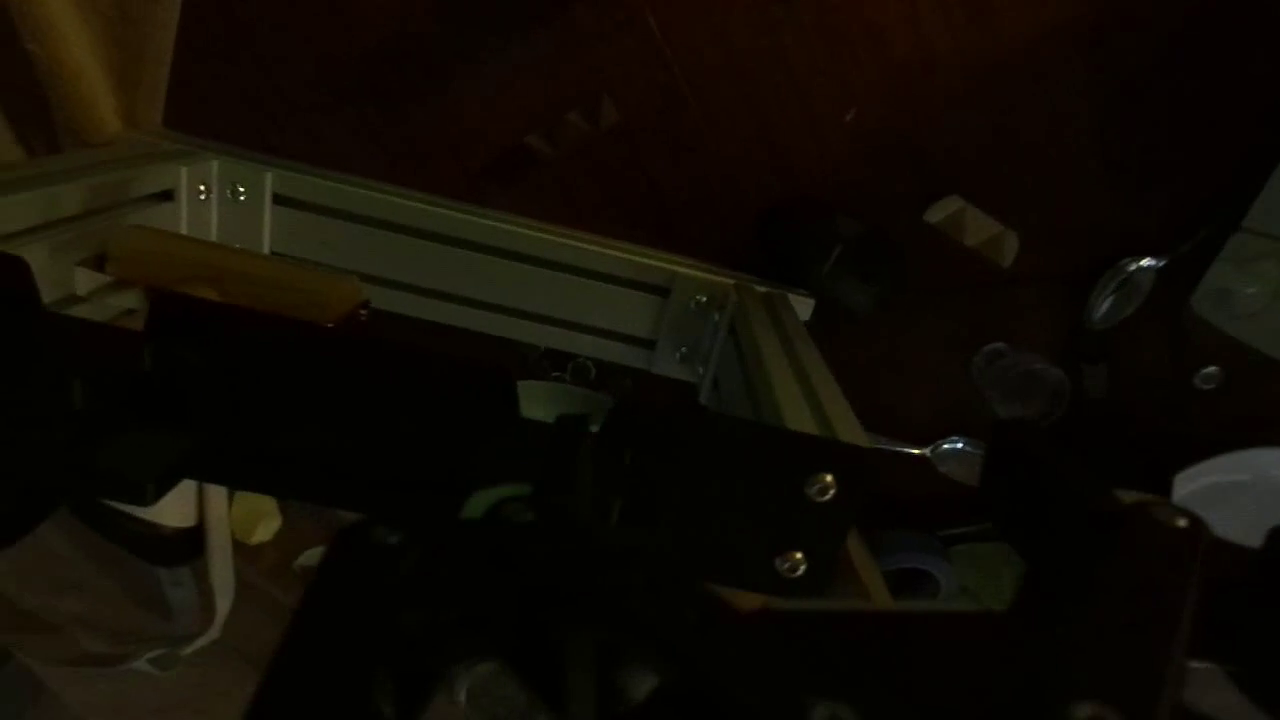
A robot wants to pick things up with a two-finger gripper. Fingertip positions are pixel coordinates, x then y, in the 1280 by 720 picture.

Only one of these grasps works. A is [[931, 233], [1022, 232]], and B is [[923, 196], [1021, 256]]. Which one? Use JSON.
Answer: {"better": "B", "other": "slips"}

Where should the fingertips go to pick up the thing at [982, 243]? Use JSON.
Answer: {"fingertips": [[951, 255], [993, 201]]}

